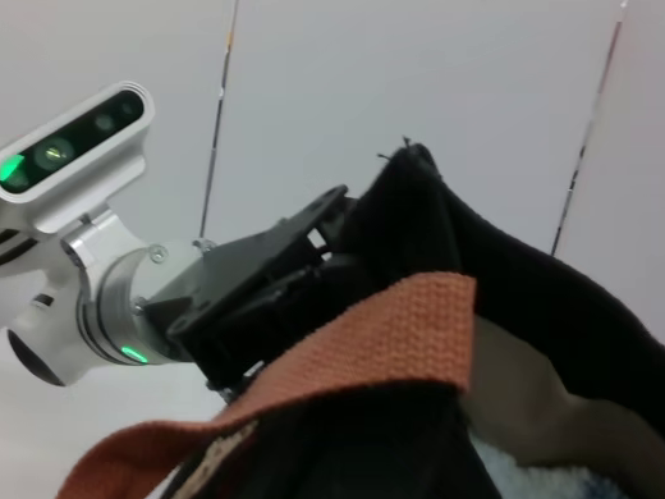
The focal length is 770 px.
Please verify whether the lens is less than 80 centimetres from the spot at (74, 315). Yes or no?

Yes.

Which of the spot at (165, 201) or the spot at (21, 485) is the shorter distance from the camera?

The spot at (21, 485).

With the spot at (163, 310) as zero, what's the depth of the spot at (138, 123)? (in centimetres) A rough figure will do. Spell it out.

Six centimetres.

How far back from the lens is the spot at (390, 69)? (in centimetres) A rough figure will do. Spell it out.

Seventy-nine centimetres.

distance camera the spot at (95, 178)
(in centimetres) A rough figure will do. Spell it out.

Thirty-six centimetres.

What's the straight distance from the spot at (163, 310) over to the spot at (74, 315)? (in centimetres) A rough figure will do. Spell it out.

Ten centimetres.

